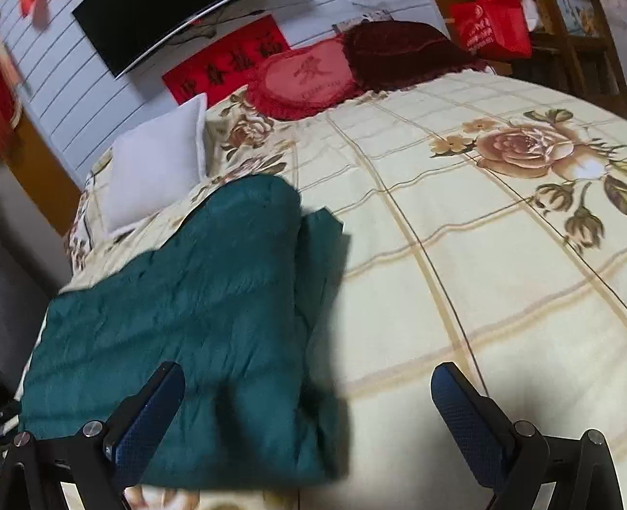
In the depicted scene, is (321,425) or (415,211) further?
(415,211)

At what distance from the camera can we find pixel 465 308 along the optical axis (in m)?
0.16

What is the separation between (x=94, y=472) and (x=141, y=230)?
0.77 m

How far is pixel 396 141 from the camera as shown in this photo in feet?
1.28

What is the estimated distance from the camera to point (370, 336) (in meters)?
0.18

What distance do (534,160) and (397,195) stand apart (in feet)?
0.52

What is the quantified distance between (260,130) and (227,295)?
0.91m

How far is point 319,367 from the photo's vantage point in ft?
0.59

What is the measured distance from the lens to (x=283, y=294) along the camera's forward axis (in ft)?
0.52

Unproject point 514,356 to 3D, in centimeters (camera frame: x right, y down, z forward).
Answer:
(10.8, 5.1, 12.5)

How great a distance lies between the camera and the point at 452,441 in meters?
0.11

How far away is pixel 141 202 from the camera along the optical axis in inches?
29.81

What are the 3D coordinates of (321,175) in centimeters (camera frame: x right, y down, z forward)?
(1.1, -10.9, 40.0)

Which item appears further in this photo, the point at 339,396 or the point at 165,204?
the point at 165,204

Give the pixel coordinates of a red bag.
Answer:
(488, 20)

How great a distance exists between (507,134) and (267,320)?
35.5 cm

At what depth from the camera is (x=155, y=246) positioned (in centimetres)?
53.0

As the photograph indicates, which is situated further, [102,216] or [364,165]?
[102,216]
